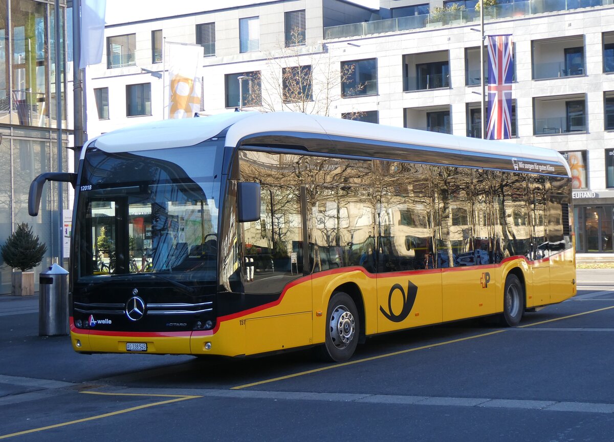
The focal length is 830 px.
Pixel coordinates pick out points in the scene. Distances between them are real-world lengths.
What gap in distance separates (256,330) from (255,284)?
530 millimetres

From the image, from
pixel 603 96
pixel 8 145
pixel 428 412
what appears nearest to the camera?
pixel 428 412

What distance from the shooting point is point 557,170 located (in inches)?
674

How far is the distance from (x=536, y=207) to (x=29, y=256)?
53.2ft

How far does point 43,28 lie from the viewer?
27.8 metres

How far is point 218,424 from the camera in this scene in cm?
738

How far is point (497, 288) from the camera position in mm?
14656

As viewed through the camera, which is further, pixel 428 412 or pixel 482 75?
pixel 482 75

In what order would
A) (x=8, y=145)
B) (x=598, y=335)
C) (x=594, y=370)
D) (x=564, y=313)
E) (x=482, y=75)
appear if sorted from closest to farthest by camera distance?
(x=594, y=370)
(x=598, y=335)
(x=564, y=313)
(x=8, y=145)
(x=482, y=75)

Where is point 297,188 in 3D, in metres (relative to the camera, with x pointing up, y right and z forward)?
(0.41, -0.12, 10.45)

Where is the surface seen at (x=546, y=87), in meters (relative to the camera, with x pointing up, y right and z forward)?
(7.58, 13.58, 47.25)

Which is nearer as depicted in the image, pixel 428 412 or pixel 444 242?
pixel 428 412

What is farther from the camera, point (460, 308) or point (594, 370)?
point (460, 308)

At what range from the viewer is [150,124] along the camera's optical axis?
1049 centimetres

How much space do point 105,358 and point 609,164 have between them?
39228mm

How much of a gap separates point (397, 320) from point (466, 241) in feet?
8.07

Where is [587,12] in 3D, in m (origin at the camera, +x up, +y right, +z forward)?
(11.50, 15.47, 45.97)

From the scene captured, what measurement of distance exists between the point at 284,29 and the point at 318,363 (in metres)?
43.6

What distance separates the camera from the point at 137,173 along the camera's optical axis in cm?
1002

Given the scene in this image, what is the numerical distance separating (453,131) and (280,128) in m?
40.0

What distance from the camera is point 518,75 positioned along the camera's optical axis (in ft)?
156

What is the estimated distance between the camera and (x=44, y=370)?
11.8 metres

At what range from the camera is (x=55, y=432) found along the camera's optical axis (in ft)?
24.5
